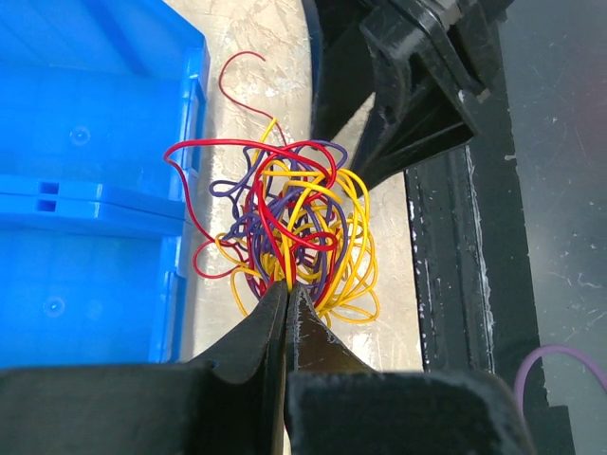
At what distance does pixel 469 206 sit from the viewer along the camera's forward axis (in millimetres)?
351

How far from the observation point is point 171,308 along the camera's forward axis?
27.4 cm

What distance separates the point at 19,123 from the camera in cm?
32.7

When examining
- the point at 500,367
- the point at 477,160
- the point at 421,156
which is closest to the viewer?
the point at 421,156

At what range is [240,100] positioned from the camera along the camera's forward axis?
0.351 m

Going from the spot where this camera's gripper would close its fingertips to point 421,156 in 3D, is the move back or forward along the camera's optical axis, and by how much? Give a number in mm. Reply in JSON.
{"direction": "forward", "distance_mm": 62}

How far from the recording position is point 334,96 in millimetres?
218

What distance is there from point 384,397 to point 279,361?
0.054 metres

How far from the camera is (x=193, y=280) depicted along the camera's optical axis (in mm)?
326

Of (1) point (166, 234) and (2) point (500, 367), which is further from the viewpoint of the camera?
(2) point (500, 367)

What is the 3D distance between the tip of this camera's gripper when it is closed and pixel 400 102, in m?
0.090

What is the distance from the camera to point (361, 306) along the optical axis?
336 mm

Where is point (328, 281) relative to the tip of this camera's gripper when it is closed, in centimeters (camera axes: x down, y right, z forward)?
(-0.3, 1.6, 0.9)

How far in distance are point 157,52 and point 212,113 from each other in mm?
66

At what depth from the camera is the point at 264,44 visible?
1.180 ft

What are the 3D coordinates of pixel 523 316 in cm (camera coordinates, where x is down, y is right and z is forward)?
(7.9, 19.8, 34.0)

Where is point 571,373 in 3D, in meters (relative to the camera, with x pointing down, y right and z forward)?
(0.132, 0.242, 0.337)

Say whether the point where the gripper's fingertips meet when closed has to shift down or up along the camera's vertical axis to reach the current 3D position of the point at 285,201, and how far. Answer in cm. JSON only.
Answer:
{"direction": "up", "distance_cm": 3.6}

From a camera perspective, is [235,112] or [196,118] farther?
[235,112]

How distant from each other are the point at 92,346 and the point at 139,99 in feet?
0.732

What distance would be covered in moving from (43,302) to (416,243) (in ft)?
1.089

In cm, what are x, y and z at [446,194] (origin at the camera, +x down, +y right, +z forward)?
(-3.4, 13.0, 35.2)

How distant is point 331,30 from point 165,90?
0.219 metres

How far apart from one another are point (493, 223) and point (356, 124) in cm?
16.1

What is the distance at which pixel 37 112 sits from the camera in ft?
1.082

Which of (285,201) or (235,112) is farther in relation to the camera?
(235,112)

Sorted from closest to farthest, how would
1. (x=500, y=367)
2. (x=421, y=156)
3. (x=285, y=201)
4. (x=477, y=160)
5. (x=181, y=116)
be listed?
(x=285, y=201) → (x=421, y=156) → (x=181, y=116) → (x=500, y=367) → (x=477, y=160)
